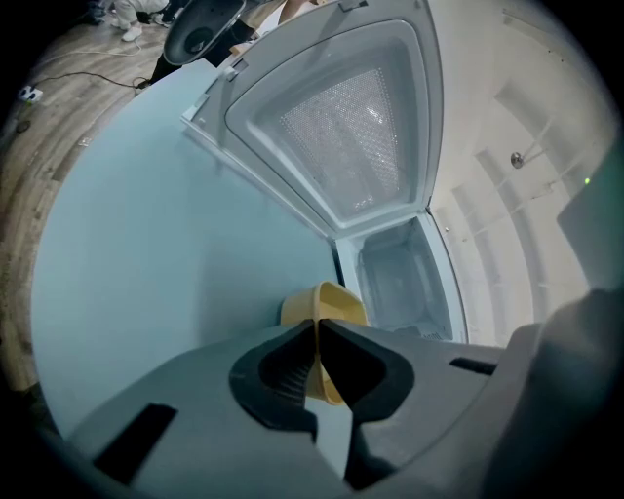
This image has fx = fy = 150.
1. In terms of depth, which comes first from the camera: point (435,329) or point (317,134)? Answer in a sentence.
The closer one is point (317,134).
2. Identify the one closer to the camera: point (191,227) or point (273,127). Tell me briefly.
point (191,227)
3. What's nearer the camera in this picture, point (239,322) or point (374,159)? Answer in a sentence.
The closer one is point (239,322).
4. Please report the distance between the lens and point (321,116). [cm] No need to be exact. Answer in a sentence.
I'd estimate 12 cm.
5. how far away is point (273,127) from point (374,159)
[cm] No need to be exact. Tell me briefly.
roughly 14 cm
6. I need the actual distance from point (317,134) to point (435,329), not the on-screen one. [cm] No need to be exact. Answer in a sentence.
I'd say 48 cm.
